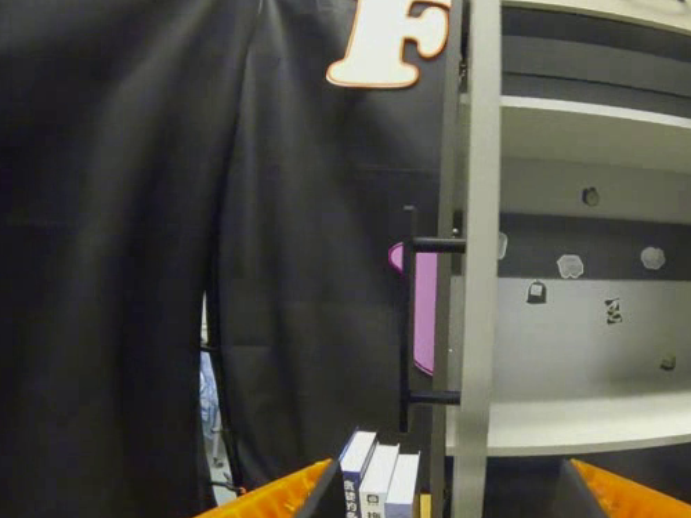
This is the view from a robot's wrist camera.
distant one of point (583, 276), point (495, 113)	point (583, 276)
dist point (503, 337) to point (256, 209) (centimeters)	51.6
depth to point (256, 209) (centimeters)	82.1
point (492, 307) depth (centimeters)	19.9
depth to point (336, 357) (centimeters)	83.4
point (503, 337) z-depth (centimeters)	67.5
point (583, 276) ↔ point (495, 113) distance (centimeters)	55.8
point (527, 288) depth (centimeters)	66.6
